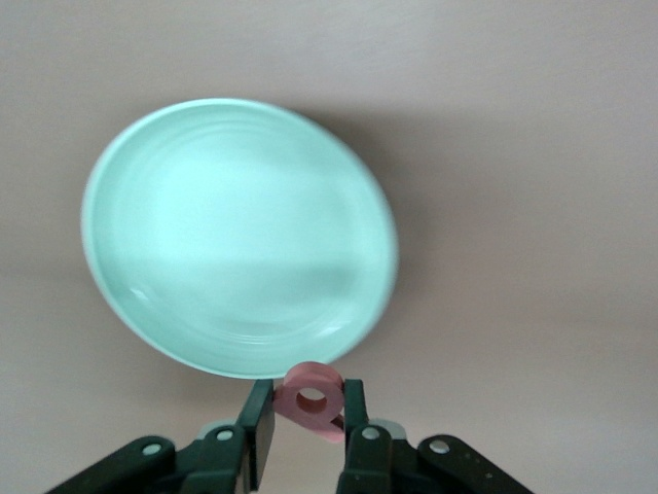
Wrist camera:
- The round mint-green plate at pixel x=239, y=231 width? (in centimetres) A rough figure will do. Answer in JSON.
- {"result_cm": 20}
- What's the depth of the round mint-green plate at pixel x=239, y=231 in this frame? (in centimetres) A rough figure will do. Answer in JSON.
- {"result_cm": 27}
